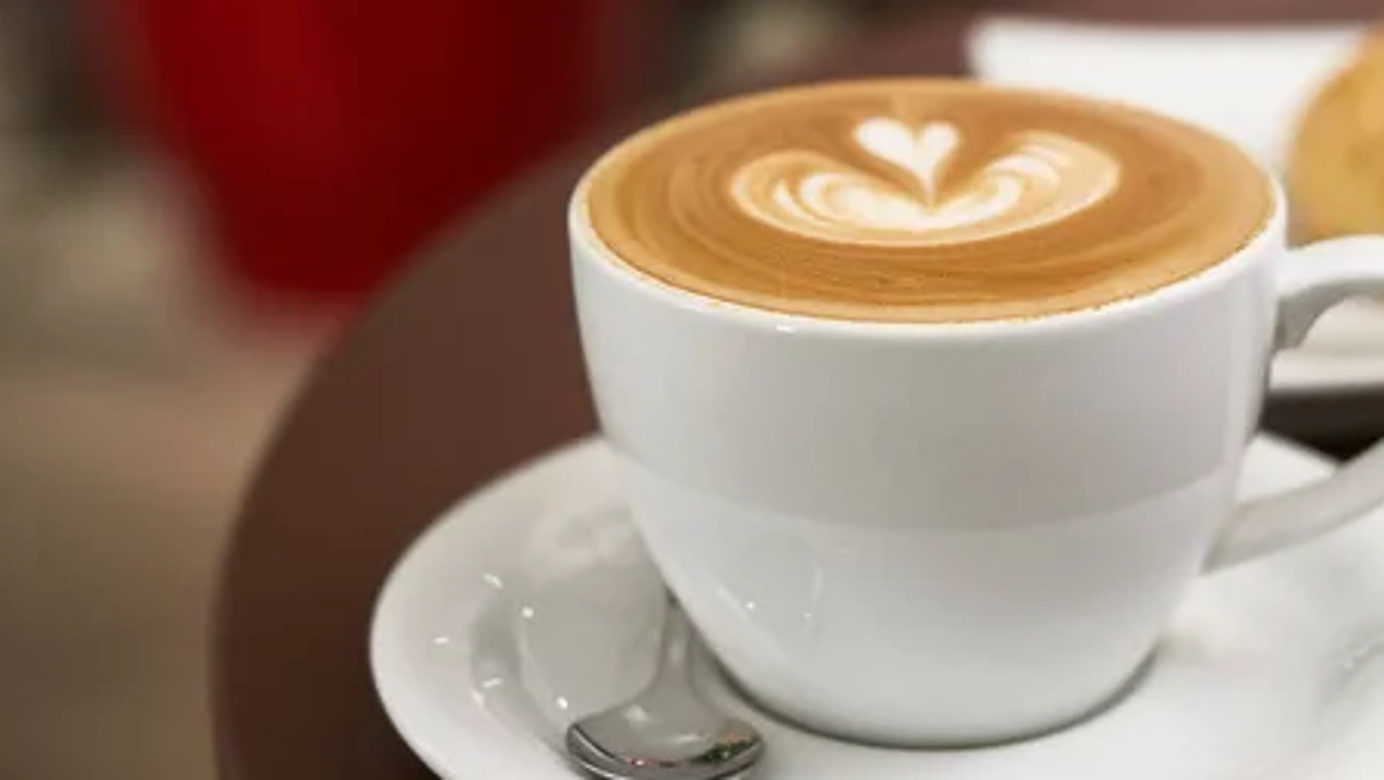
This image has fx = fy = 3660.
distance from the metal spoon at column 667, row 732 to the white cup at column 978, row 479 is roughly 59 millimeters
